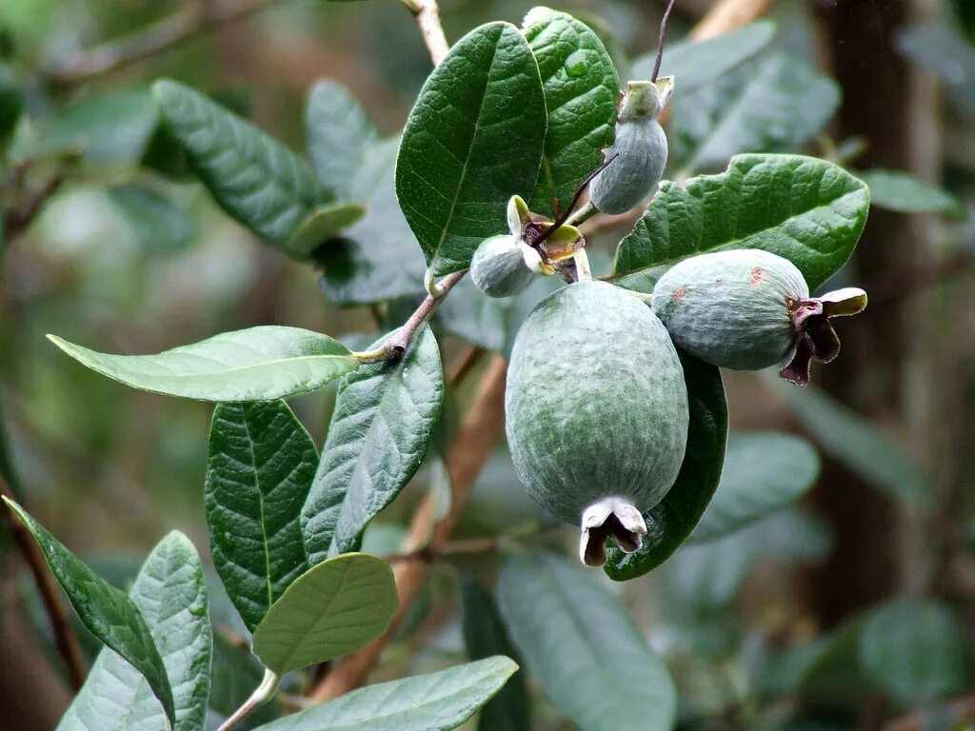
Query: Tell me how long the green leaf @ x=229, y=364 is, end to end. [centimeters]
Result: 6.0
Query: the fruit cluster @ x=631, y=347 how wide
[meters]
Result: 0.069
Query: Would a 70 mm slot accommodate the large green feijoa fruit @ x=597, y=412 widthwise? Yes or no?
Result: yes
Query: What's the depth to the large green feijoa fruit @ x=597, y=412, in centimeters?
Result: 28.7
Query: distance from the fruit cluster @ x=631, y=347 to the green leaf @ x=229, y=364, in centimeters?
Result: 7.9
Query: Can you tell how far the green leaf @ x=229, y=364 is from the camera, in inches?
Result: 12.0
